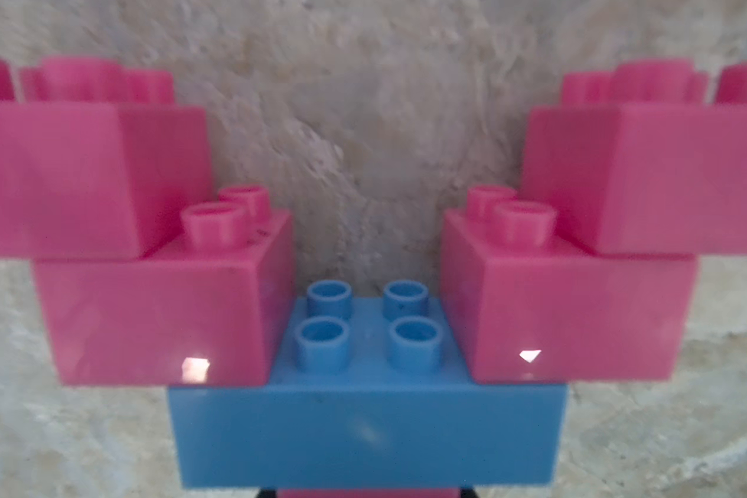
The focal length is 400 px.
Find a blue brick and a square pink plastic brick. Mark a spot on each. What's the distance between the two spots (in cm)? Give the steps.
Blue brick: at (375, 426), depth ~ 6.3 cm
Square pink plastic brick: at (170, 318), depth ~ 5.9 cm
Gap in the image plane ~ 3.4 cm
Depth gap = 6.3 - 5.9 = 0.4 cm
Total distance = sqrt(gap in the image plane**2 + depth gap**2) = sqrt(3.4**2 + 0.4**2) = 3.4 cm
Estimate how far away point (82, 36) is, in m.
0.081
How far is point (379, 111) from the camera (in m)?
0.087
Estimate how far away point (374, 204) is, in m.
0.093
